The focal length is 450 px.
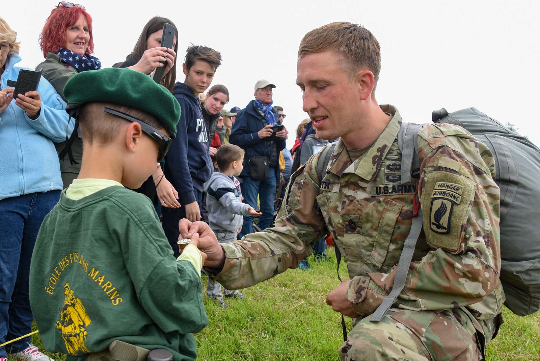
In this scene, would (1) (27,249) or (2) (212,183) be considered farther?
(2) (212,183)

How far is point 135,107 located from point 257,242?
1.21m

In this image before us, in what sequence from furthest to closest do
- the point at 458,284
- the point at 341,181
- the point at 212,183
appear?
the point at 212,183
the point at 341,181
the point at 458,284

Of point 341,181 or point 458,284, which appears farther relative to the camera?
point 341,181

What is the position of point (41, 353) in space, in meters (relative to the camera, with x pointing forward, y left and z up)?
(3.12, 1.59, -1.20)

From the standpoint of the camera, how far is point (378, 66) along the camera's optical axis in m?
2.69

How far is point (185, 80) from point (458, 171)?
323 cm

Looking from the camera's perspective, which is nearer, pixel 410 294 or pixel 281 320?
pixel 410 294

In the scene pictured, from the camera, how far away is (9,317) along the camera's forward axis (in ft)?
10.5

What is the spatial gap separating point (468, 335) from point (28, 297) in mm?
2906

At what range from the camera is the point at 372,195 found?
2479 millimetres

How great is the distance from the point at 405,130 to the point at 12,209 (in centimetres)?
254

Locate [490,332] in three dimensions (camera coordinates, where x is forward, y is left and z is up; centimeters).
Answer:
(249, -122, -84)

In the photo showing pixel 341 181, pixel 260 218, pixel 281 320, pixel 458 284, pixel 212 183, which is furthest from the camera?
pixel 260 218

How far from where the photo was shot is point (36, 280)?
1.84 metres

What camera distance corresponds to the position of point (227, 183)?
5.36 metres

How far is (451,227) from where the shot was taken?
2121mm

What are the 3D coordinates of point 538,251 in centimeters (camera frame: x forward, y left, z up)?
(238, -143, -38)

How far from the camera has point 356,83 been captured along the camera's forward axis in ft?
8.41

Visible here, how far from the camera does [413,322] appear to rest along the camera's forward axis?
2150 mm

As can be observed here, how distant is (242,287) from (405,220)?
1021mm

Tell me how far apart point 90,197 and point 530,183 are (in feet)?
7.20

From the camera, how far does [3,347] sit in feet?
9.91
